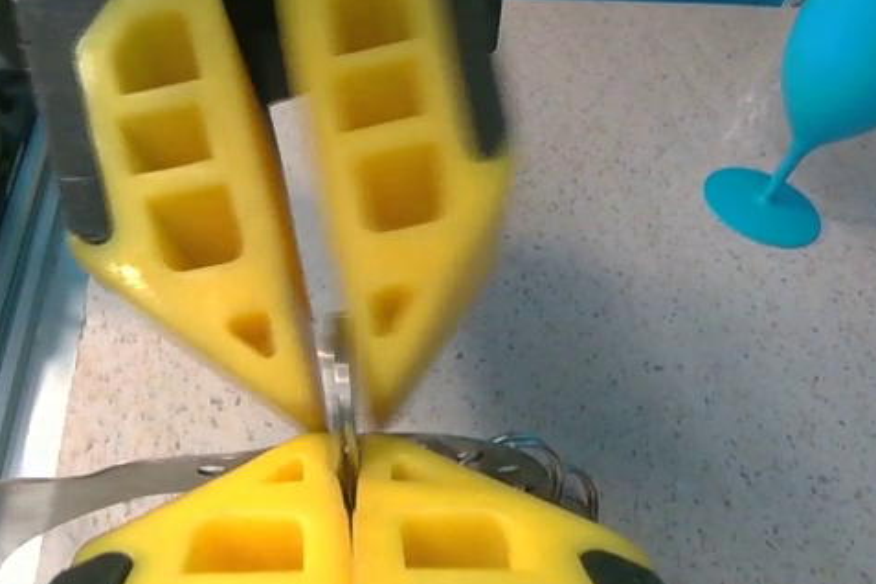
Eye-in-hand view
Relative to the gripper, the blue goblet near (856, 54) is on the right.
